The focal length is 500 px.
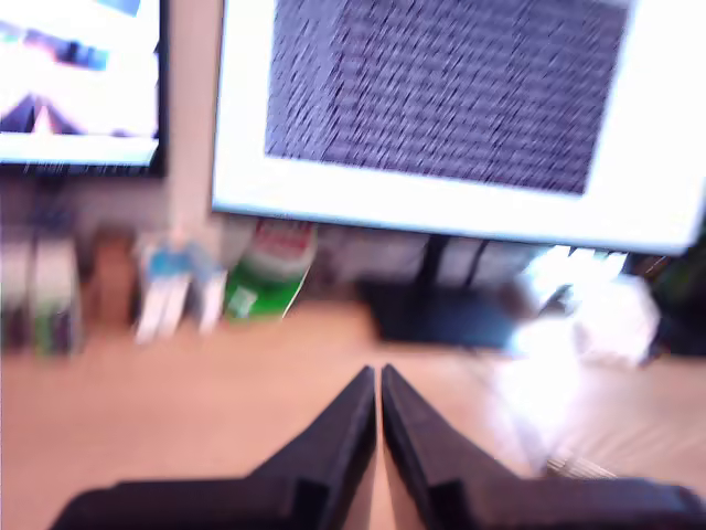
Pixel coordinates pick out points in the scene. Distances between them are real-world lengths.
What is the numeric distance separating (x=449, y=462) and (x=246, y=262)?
0.555 m

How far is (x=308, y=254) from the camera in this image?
0.562 meters

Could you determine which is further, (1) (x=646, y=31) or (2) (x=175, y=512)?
(1) (x=646, y=31)

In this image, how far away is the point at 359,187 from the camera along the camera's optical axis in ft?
1.636

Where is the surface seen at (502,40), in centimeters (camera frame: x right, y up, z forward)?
(13.0, 22.4, 47.7)

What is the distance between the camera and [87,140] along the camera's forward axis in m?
0.459

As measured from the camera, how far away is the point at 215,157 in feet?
1.539

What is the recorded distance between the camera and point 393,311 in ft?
1.926

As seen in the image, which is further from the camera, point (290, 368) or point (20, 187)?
point (20, 187)

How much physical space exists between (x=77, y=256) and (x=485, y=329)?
46.9cm

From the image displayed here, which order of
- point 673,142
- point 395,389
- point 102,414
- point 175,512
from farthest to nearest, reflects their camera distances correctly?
point 673,142 > point 102,414 > point 395,389 > point 175,512

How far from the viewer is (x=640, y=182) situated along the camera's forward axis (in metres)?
0.555

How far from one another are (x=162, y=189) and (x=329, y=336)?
10.04 inches

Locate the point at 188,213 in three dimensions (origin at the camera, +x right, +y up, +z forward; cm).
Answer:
(-20.8, 7.2, 58.8)

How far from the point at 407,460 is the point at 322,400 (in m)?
0.341

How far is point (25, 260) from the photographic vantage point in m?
0.455

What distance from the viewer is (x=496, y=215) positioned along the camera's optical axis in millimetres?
536

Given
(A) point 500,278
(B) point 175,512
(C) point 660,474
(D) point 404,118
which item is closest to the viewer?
(B) point 175,512

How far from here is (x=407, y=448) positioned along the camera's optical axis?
0.089m

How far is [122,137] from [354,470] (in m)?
0.479

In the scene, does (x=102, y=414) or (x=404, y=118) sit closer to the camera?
(x=102, y=414)

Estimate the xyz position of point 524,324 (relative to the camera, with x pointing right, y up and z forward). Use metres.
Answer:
(0.202, -0.062, 0.632)

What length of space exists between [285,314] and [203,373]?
0.140 meters
